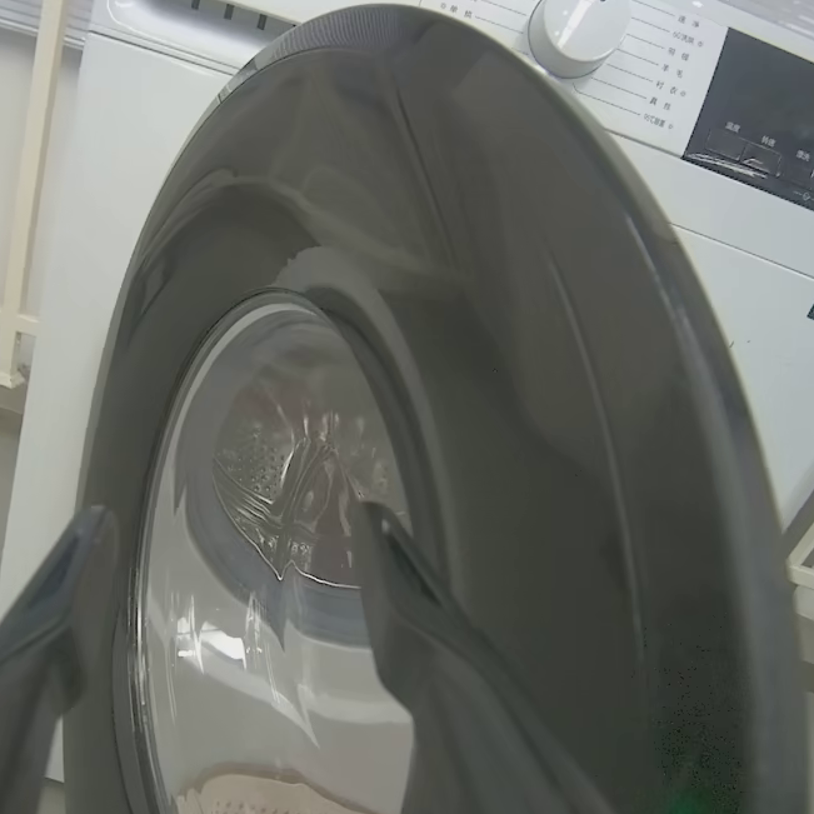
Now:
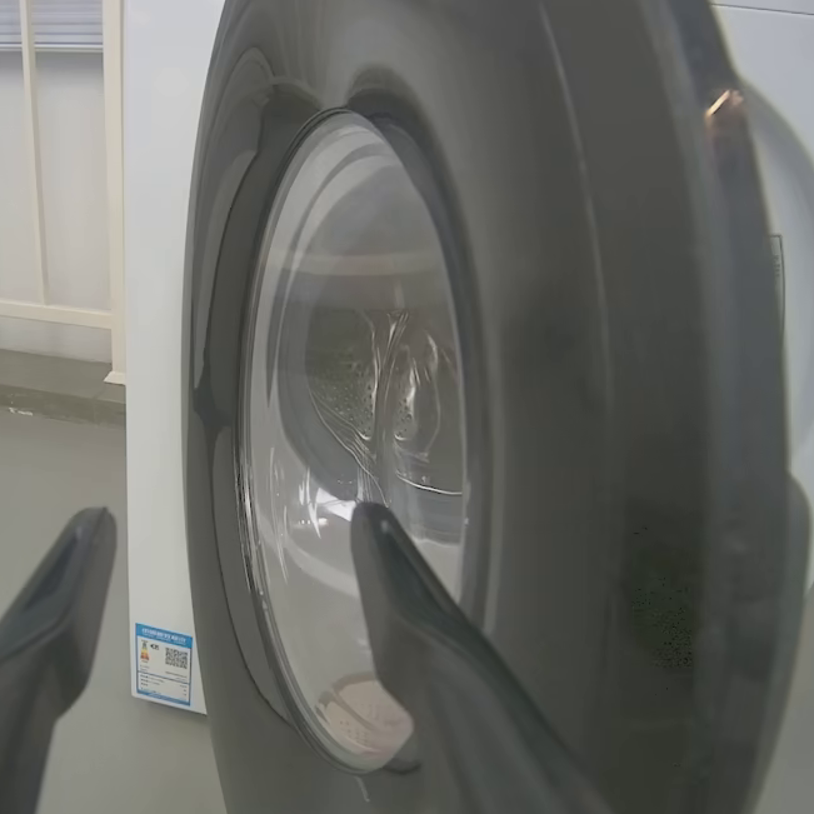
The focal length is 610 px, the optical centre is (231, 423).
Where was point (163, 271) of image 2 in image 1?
[80, 339]
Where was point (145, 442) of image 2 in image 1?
[31, 501]
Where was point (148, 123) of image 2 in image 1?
[90, 185]
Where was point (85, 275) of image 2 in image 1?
out of view
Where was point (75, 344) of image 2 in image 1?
out of view
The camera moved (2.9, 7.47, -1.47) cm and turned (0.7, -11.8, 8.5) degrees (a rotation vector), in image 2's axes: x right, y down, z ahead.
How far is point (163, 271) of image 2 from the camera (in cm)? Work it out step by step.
Match in image 1: (80, 339)
Lens distortion: small
With the camera's turn undone = (80, 339) rotated by (-0.7, 11.8, -8.5) degrees = (199, 362)
Disparity in y = 362 − 271 = 91 px
Pixels from centre = 362 − 423 = -61 px
Depth = (focal length × move down − pixels from centre × move ahead) ÷ disparity = (610 × 7.47 − (-61) × (-1.47)) ÷ 91 = (4556.7 − 89.67) ÷ 91 = 4467.03 ÷ 91 = 49.1 cm
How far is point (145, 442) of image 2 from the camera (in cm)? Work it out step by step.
Match in image 1: (31, 501)
Lens distortion: small
With the camera's turn undone = (31, 501) rotated by (-0.7, 11.8, -8.5) degrees = (176, 524)
Disparity in y = 524 − 442 = 82 px
Pixels from centre = 524 − 423 = 101 px
Depth = (focal length × move down − pixels from centre × move ahead) ÷ disparity = (610 × 7.47 − 101 × (-1.47)) ÷ 82 = (4556.7 − (-148.47)) ÷ 82 = 4705.17 ÷ 82 = 57.4 cm
